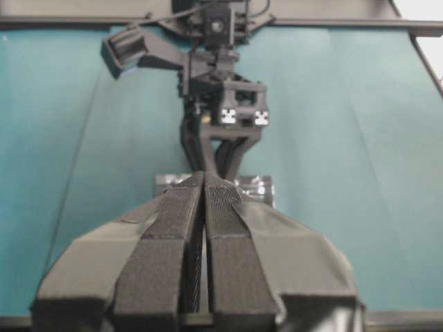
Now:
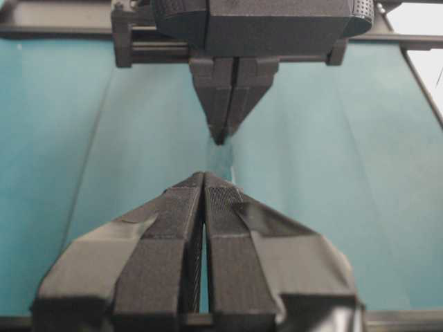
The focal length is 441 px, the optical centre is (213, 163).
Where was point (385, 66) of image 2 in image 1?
[394, 54]
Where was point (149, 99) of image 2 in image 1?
[143, 92]
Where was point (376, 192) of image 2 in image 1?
[388, 192]
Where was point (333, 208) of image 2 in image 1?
[341, 210]
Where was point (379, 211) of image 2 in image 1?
[391, 213]
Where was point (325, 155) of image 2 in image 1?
[332, 152]
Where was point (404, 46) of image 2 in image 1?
[413, 33]
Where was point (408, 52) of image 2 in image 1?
[418, 39]
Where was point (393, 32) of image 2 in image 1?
[400, 17]
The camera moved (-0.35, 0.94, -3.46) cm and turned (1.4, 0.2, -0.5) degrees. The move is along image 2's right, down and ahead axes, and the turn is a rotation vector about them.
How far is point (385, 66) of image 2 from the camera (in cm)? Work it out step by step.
In image 1: (394, 54)
Lens distortion: small
Corrected for the turn = (394, 54) rotated by (-1.4, -0.2, 0.5) degrees = (392, 67)
Disparity in x = 392 - 385 = 7 px, too small to triangulate
Estimated depth ≈ 64.1 cm
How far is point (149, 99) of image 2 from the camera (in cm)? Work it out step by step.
In image 1: (143, 92)
Lens distortion: small
Corrected for the turn = (143, 92) rotated by (-1.4, -0.2, 0.5) degrees = (142, 102)
Disparity in x = 142 - 149 = -7 px, too small to triangulate
Estimated depth ≈ 56.3 cm
